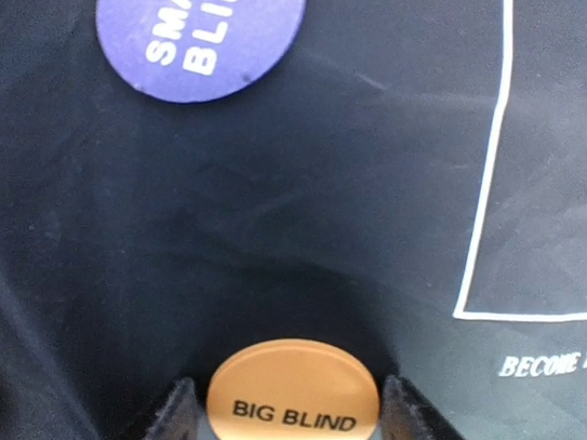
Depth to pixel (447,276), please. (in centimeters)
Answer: 8.5 centimetres.
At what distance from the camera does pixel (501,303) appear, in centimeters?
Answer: 8.7 centimetres.
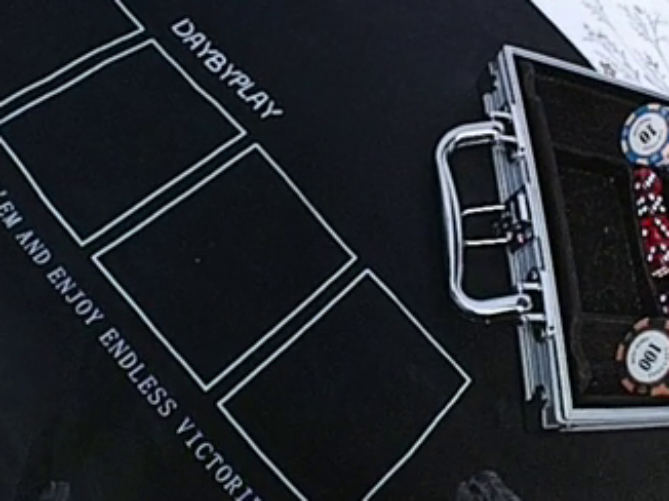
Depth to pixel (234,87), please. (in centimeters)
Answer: 32.8 centimetres.
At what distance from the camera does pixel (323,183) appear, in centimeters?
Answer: 32.3 centimetres.
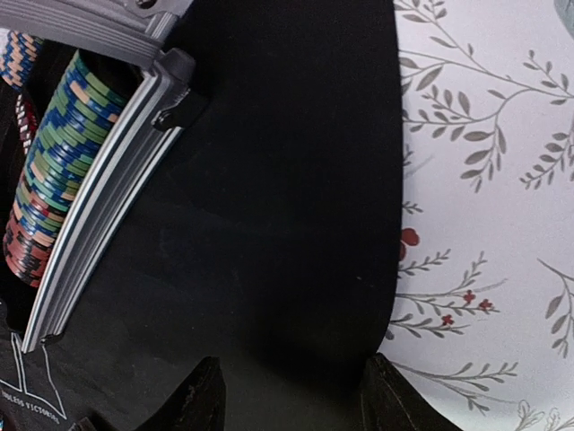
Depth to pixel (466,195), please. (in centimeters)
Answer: 8.2 centimetres.
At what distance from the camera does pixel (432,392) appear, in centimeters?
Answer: 8.5 centimetres.
